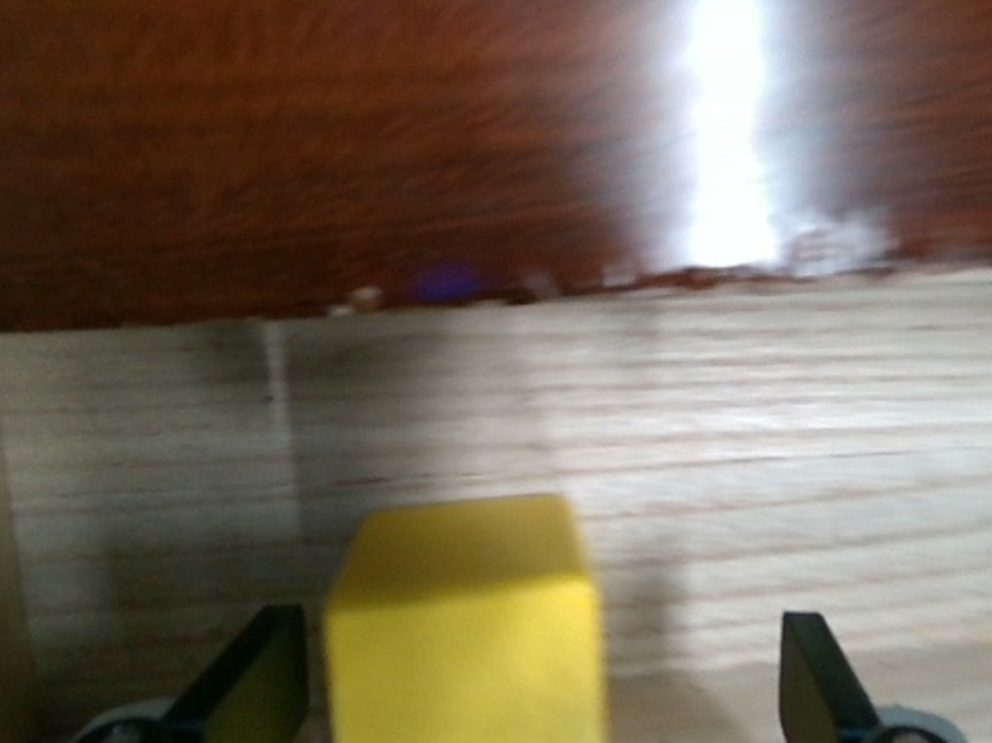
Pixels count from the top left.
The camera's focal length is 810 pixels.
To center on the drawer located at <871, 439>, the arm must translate right.
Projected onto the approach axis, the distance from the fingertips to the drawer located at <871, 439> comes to 4.4 centimeters.
